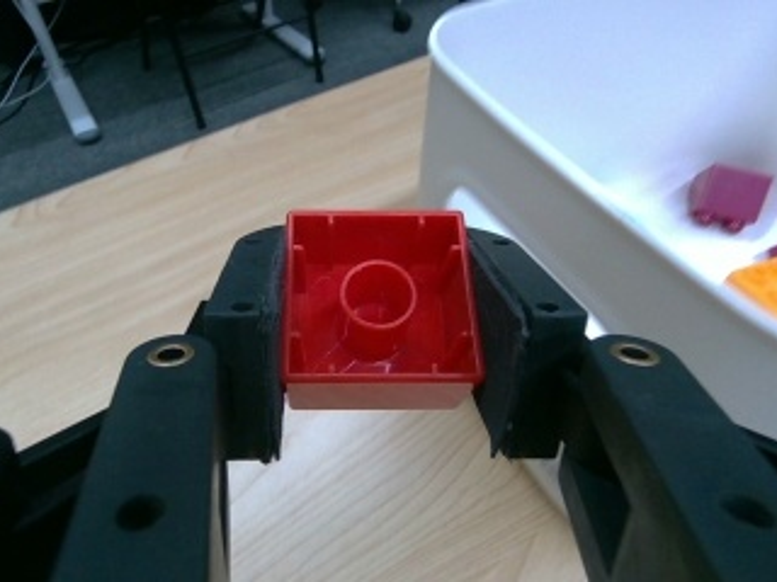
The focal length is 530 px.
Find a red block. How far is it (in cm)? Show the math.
Position in the image: (380, 338)
Opposite edges: (382, 212), (382, 408)
Apparent size = 408 − 212 = 196 px
Physical size ≈ 3.9 cm
Distance from the camera = focal length × physical size / apparent size = 530 × 3.9 / 196 = 10.5 cm
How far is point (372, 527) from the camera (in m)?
0.220
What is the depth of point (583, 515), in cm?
7.3
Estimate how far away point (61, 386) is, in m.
0.265
